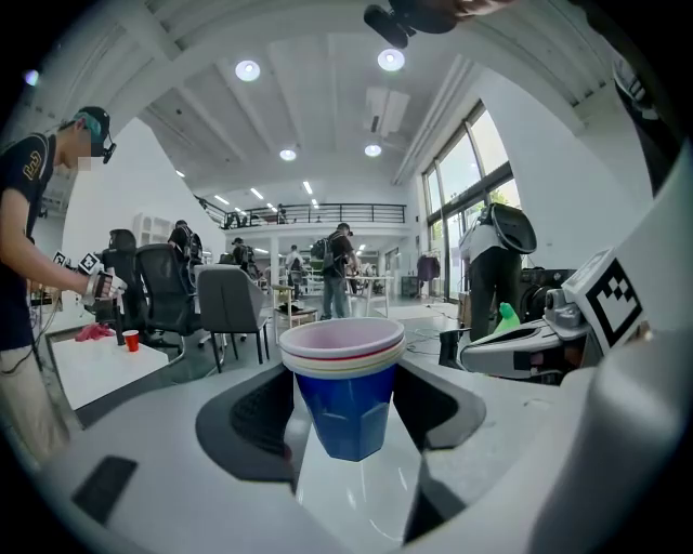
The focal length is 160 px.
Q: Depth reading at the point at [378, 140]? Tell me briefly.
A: Depth: 15.1 feet.
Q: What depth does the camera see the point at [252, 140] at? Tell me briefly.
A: Roughly 15.1 feet from the viewpoint.
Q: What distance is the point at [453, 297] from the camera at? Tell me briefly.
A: About 13.1 feet from the camera.
